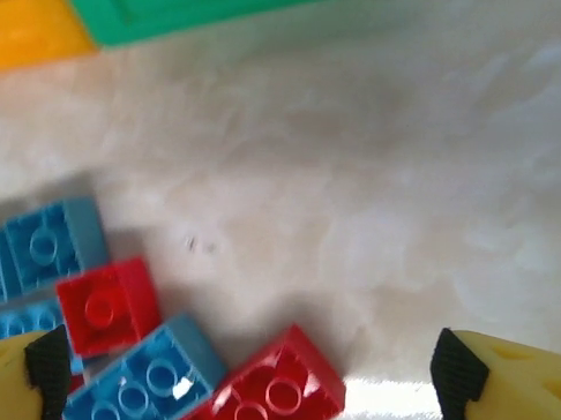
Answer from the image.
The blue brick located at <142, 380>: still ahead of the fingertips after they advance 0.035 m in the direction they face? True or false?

true

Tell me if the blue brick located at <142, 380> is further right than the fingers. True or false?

false

